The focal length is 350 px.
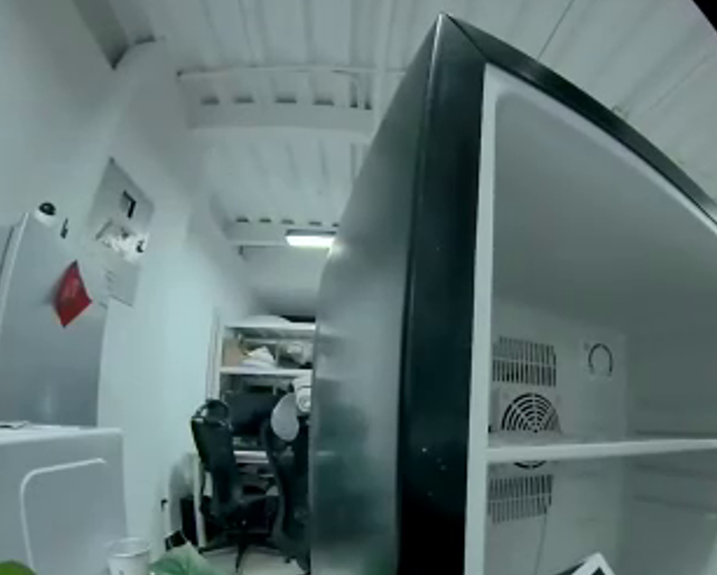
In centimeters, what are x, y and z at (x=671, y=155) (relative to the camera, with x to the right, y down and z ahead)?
(199.9, -110.8, 189.4)

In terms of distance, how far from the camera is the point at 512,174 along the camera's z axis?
0.599 feet

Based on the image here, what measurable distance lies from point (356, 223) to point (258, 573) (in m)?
2.749

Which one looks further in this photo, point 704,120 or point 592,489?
point 704,120

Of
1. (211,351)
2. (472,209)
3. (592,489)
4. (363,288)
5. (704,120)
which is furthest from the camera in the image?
(211,351)

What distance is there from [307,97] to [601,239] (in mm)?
2536

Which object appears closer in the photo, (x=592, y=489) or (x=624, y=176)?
(x=624, y=176)

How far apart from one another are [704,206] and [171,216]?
108.29 inches

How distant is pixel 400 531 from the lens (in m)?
0.085

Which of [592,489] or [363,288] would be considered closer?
[363,288]

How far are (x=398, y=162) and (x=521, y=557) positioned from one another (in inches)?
15.19

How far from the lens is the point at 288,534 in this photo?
58.13 inches

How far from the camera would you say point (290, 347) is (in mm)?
3710

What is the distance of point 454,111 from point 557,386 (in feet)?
1.090

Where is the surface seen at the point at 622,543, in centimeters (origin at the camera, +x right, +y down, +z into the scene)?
(32.9, 31.7, 28.2)

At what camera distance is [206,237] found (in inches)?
132.45

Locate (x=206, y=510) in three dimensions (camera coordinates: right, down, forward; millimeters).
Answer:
(-1248, 1538, 2343)

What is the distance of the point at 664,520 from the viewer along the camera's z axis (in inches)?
9.47

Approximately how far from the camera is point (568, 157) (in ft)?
0.537

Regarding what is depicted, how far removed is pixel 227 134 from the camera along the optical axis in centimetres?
253.5

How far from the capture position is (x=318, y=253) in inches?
166.84

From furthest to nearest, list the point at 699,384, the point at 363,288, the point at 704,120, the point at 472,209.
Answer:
the point at 704,120 → the point at 699,384 → the point at 363,288 → the point at 472,209
